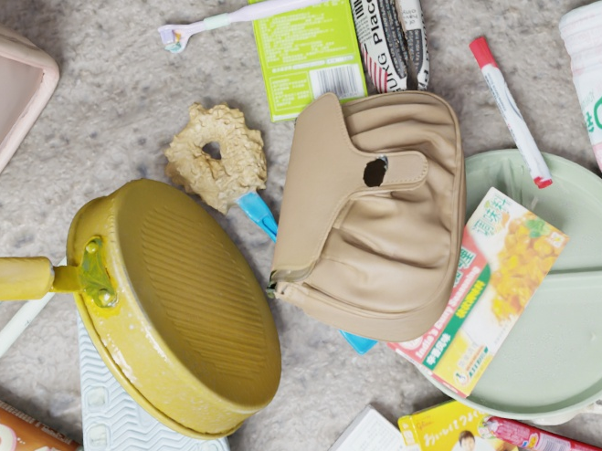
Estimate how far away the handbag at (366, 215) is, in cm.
65.6
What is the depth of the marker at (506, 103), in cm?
72.8
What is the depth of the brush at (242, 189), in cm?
70.5
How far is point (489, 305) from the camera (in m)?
0.67
